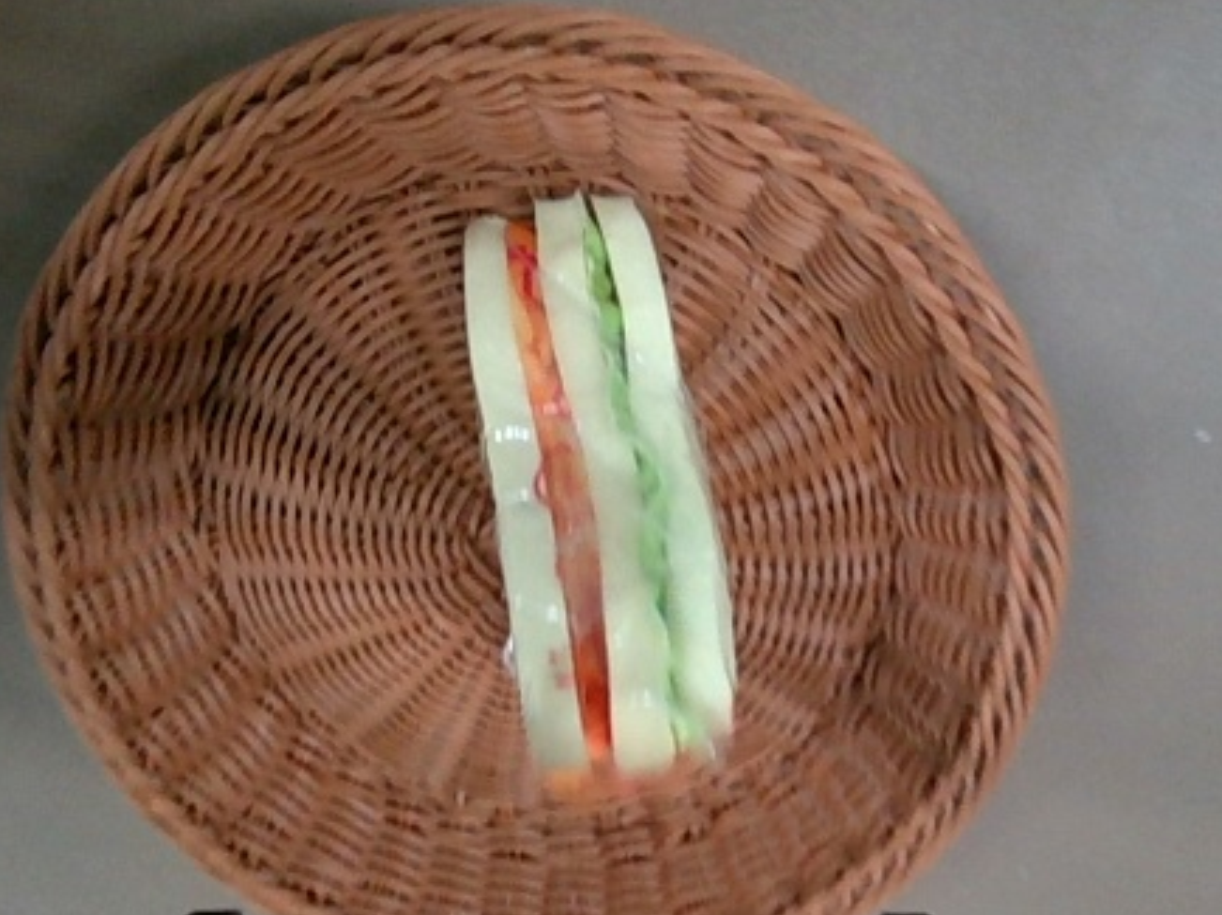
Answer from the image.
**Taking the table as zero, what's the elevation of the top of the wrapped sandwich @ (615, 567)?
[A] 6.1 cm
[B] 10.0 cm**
B

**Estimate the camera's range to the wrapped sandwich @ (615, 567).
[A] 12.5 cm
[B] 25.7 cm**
B

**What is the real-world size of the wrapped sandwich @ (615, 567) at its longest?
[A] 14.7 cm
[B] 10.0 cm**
A

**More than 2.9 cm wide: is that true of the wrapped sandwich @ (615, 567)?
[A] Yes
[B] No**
A

